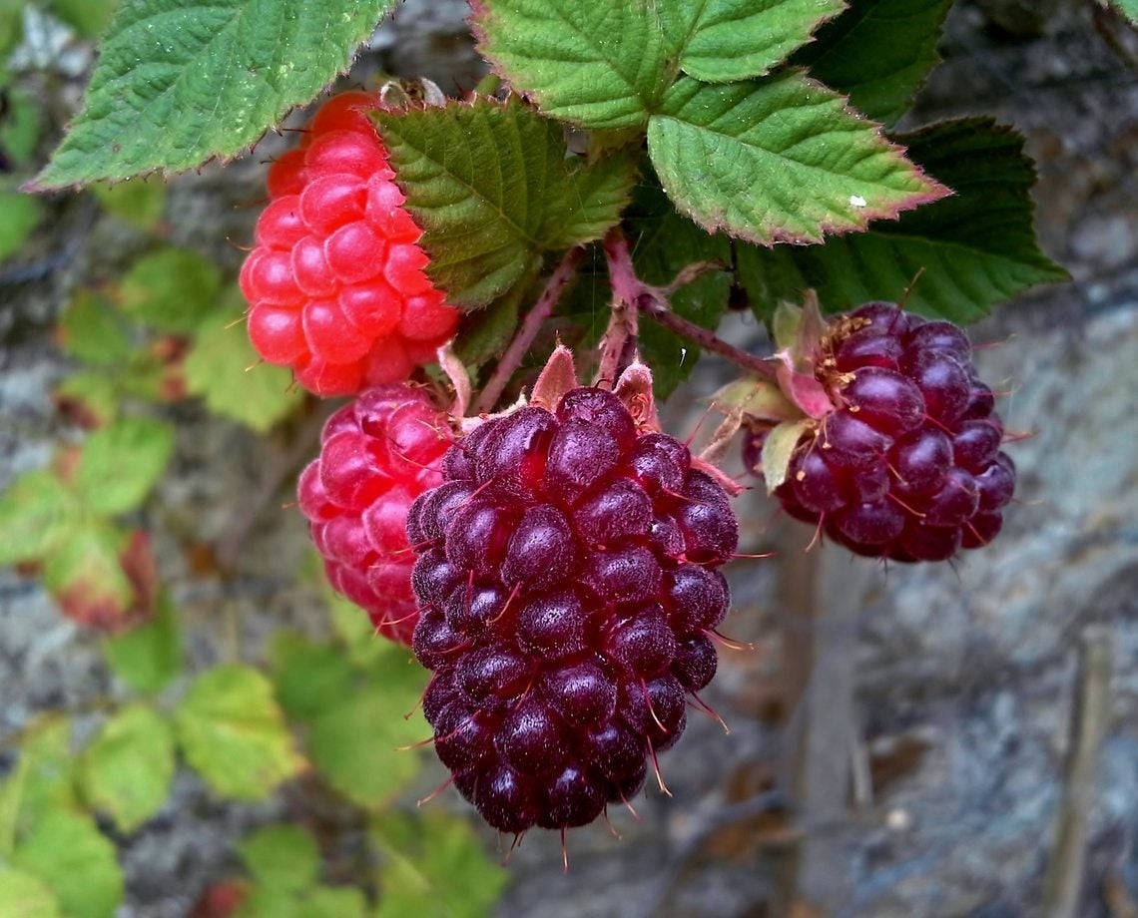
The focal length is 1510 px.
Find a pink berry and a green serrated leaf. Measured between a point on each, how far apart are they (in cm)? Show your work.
Pink berry: at (374, 500), depth ≈ 11.8 cm
Green serrated leaf: at (927, 236), depth ≈ 13.5 cm
Difference in the image plane ≈ 5.3 cm
Depth difference = 13.5 − 11.8 = 1.7 cm
Distance = √(difference in the image plane² + depth difference²) = √(5.3² + 1.7²) = 5.6 cm
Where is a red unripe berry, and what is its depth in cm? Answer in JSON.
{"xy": [341, 262], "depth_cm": 11.7}
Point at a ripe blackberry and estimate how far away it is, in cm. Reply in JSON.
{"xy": [565, 607], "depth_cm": 10.1}
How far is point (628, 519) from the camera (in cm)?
10.1
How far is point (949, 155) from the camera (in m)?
0.133
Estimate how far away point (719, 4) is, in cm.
11.4
